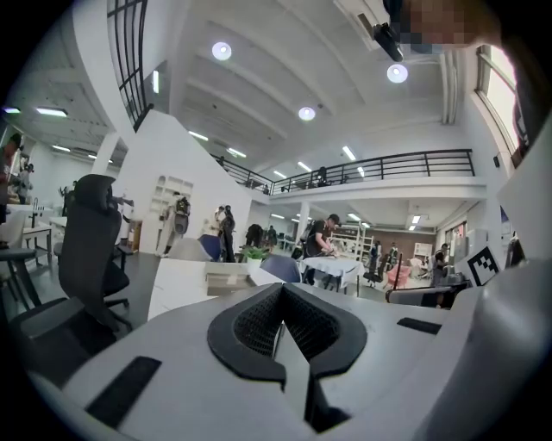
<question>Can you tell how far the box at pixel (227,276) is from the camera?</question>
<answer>0.64 m</answer>
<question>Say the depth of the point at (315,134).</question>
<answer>5.00 m</answer>
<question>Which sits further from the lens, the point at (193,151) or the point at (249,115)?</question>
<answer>the point at (249,115)</answer>
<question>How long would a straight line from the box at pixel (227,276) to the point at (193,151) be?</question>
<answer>3.83 m</answer>
